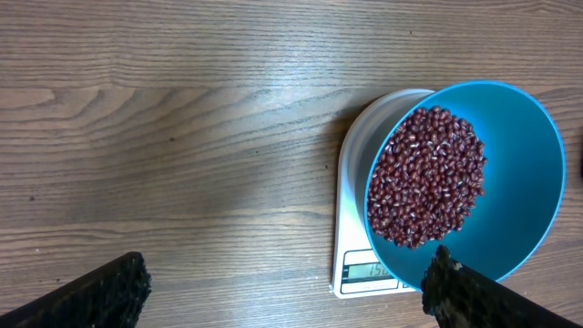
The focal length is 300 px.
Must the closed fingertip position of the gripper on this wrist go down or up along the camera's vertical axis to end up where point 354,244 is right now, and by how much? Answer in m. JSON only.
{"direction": "down", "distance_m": 0.049}

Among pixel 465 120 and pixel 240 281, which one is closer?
pixel 465 120

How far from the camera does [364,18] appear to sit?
28.7 centimetres

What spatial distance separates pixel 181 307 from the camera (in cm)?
30.7

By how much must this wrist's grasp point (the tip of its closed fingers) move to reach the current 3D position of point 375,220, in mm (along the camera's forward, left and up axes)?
(172, -76, -17)

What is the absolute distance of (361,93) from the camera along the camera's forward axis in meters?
0.300

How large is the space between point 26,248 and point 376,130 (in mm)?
330

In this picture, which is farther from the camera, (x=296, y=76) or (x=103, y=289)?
(x=296, y=76)

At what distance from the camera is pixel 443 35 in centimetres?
30.4

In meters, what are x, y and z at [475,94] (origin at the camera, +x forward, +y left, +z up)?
(0.227, -0.141, 0.054)

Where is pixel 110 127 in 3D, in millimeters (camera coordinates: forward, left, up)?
(265, 164, 34)

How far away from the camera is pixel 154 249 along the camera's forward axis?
0.956 ft

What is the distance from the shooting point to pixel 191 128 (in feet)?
0.911

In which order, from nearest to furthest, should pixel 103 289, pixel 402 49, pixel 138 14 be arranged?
pixel 103 289 → pixel 138 14 → pixel 402 49

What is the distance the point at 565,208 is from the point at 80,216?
1.813 feet

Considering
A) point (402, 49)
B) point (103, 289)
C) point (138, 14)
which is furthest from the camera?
point (402, 49)

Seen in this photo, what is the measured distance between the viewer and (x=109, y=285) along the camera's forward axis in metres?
0.077

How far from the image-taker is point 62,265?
27.9 centimetres

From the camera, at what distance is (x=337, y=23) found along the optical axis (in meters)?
0.284

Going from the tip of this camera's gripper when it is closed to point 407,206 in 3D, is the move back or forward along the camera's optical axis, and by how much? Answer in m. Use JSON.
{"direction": "forward", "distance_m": 0.169}

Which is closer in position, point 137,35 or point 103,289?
point 103,289

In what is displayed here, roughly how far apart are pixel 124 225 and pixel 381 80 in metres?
0.291

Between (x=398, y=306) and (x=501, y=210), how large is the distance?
16.6cm

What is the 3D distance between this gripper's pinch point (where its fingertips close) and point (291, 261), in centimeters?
23.5

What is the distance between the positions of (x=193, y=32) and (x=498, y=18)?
1.029ft

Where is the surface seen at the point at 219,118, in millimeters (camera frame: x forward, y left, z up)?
(281, 68, 44)
